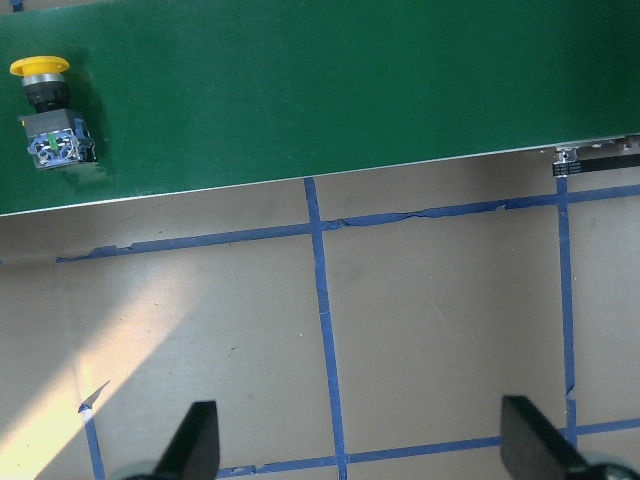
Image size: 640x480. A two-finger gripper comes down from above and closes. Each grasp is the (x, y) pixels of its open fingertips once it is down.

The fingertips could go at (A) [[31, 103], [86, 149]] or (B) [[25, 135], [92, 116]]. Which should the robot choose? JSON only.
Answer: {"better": "B", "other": "too_narrow"}

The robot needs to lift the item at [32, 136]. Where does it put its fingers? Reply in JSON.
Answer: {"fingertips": [[17, 125], [93, 105]]}

